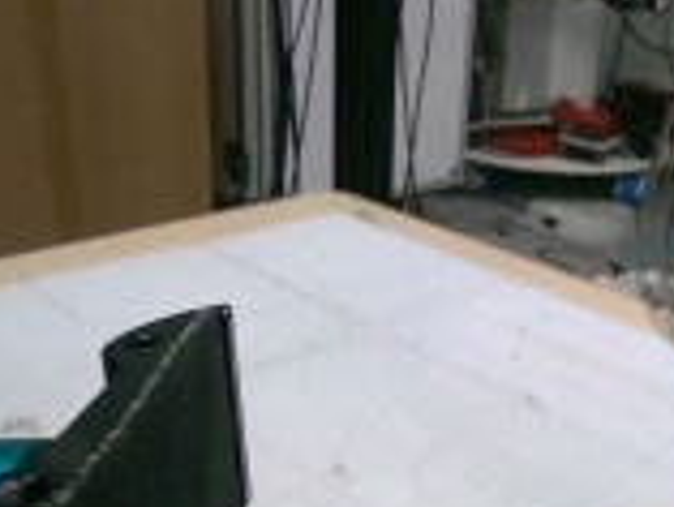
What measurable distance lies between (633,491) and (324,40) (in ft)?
4.296

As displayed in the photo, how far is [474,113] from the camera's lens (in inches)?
135.28

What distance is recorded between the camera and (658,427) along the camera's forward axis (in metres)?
0.460

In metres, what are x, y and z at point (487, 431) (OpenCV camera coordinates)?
(0.076, 0.090, 0.460)

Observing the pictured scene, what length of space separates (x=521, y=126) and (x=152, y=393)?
3.250 m

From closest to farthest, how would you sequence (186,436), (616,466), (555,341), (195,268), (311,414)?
1. (186,436)
2. (616,466)
3. (311,414)
4. (555,341)
5. (195,268)

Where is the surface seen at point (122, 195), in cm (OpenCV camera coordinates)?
(-48.6, -13.0, 228.0)

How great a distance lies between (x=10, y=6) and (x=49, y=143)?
28.6 centimetres

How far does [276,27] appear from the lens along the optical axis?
5.255 ft

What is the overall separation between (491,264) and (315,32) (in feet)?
3.211

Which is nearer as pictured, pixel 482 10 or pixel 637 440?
pixel 637 440

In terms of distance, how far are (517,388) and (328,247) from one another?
24.7 cm

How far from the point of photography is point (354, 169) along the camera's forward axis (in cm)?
165.0

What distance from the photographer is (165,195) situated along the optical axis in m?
2.347

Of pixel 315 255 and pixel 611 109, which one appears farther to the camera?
pixel 611 109

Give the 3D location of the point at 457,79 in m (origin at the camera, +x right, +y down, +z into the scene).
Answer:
(0.373, -0.529, 2.871)

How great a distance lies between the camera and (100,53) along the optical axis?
2.158 m

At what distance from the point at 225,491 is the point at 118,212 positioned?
7.342ft

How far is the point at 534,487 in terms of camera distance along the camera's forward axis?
0.413 m

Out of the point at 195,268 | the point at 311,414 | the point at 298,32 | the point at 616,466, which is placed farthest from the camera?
the point at 298,32

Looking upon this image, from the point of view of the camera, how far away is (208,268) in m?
0.674

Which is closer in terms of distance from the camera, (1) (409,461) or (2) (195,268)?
(1) (409,461)

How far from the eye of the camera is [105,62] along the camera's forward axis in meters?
2.168
